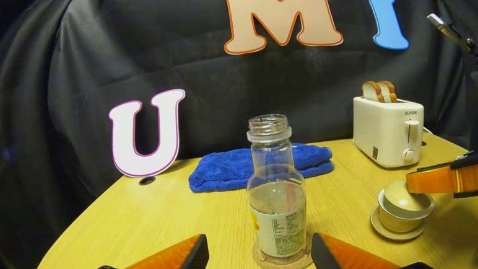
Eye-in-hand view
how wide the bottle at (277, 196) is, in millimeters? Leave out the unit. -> 51
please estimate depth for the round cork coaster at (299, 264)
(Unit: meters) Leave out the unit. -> 0.201
